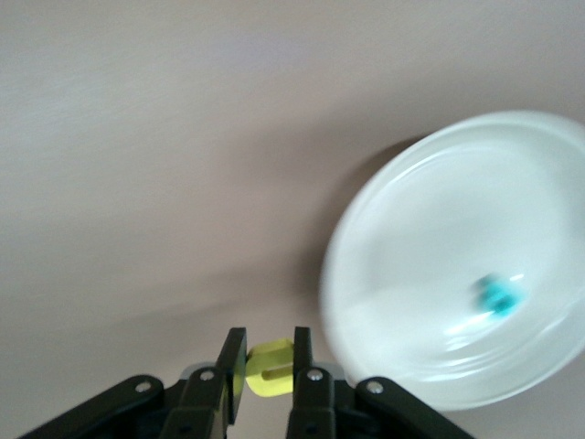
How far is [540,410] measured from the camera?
0.28m

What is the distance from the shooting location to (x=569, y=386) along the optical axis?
0.28 metres

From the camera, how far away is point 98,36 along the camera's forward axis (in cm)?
18.5

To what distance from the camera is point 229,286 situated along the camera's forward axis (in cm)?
23.1

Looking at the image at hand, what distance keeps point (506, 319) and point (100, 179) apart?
286 millimetres

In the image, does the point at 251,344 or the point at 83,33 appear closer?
the point at 83,33

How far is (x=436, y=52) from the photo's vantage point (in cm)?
20.2

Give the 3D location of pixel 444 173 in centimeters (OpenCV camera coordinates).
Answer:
(9.1, -2.9, 21.5)

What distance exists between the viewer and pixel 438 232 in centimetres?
22.8

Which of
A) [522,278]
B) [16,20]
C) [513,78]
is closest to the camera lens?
[16,20]

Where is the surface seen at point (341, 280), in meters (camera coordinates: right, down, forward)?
(0.029, 0.037, 0.223)

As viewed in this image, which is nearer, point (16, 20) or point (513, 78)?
point (16, 20)

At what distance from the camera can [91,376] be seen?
9.48 inches

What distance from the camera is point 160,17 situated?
0.607 ft

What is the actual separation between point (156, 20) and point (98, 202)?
0.11 metres

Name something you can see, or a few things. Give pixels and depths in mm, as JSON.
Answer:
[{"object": "beige plate", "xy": [430, 228], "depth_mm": 226}]

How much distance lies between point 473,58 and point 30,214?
0.28 m

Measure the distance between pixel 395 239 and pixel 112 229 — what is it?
6.90 inches
